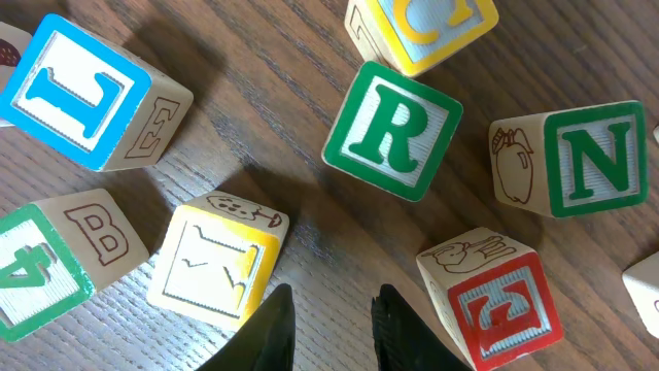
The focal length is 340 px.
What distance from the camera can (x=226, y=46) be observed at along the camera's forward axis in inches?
4.47

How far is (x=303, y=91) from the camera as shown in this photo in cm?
11.6

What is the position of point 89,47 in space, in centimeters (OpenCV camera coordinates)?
(-6.1, -3.5, 8.3)

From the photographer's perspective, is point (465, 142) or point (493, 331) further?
point (465, 142)

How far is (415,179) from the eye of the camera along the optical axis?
91 millimetres

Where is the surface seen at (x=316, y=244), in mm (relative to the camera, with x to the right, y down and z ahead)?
(-6, 22, 123)

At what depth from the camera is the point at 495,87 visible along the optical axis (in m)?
0.119

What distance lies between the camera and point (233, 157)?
0.118 metres

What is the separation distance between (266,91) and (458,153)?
72 millimetres

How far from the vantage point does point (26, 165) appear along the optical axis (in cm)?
11.5

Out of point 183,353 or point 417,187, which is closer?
point 417,187

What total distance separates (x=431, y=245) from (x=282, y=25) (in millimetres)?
95

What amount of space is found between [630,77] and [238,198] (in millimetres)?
148

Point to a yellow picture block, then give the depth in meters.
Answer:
(217, 262), 0.091 meters

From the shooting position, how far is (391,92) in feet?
0.288

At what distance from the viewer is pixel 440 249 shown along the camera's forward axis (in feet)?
0.393

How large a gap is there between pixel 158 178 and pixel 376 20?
8.9 cm
